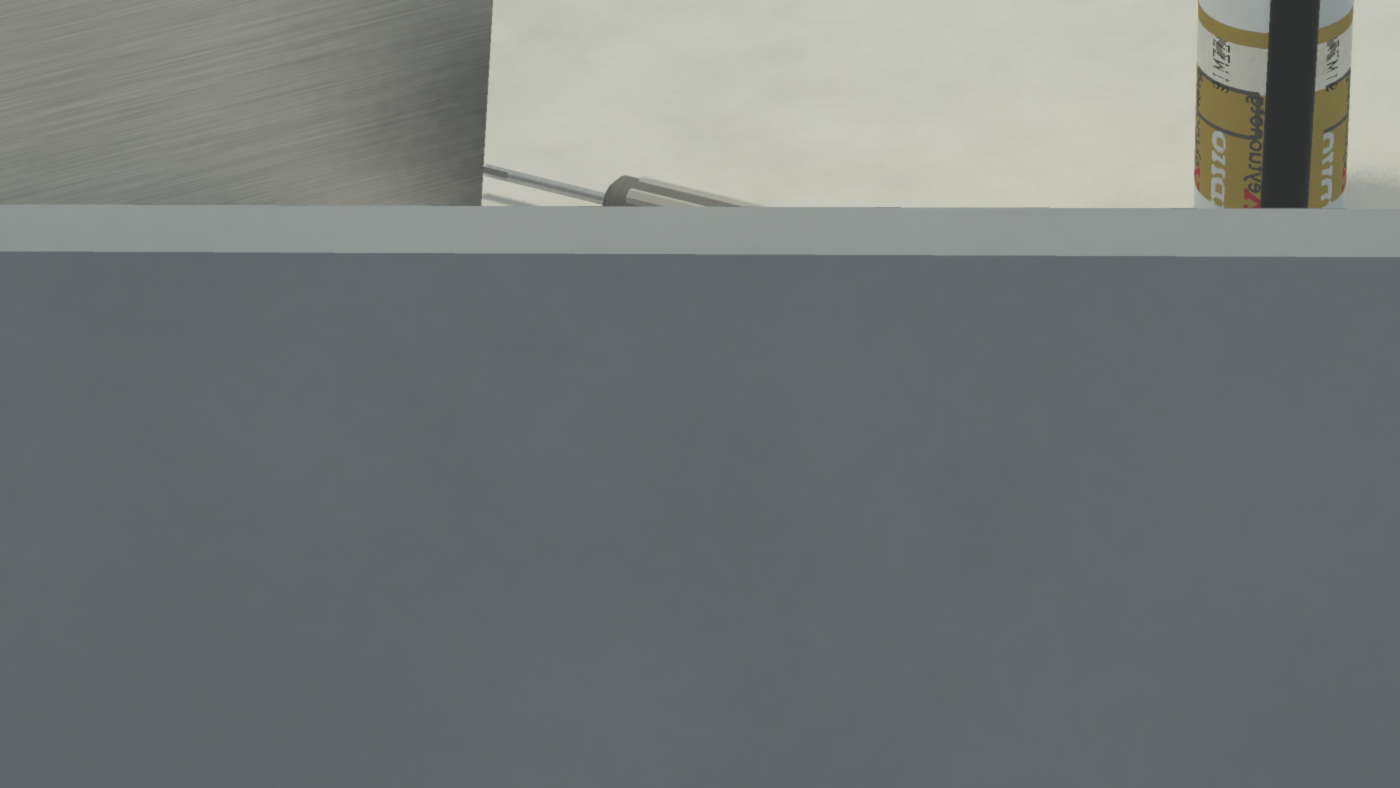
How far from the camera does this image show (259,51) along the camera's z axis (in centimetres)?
133.8

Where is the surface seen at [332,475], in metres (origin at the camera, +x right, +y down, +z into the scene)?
(-0.076, 0.017, 0.958)

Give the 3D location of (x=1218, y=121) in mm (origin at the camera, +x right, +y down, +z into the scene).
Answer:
(168, -88, 1502)

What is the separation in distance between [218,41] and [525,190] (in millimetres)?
259

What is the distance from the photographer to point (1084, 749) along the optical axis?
98.0 cm

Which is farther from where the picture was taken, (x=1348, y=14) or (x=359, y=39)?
(x=1348, y=14)

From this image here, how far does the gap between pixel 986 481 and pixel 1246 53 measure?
561 millimetres

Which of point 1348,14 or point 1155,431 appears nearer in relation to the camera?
point 1155,431

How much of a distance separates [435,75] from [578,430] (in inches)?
17.44

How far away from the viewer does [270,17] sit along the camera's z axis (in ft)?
4.37

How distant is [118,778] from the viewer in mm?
1001

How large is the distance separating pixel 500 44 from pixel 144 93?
35.5 cm

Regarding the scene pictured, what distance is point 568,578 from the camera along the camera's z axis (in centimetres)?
96.7

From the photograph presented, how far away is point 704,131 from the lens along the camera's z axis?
1.61 metres

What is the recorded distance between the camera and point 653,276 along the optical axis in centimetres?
92.9

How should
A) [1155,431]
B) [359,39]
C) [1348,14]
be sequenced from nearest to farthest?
[1155,431]
[359,39]
[1348,14]

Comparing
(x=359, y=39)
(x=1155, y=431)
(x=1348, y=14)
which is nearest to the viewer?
(x=1155, y=431)

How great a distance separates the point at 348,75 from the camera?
1.36m

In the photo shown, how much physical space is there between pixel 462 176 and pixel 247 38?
10.2cm

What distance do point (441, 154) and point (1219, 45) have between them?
26.3 centimetres

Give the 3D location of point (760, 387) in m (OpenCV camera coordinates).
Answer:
(0.012, -0.001, 0.940)

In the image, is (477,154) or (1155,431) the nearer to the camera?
(1155,431)

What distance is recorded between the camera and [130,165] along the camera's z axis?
1.34 metres
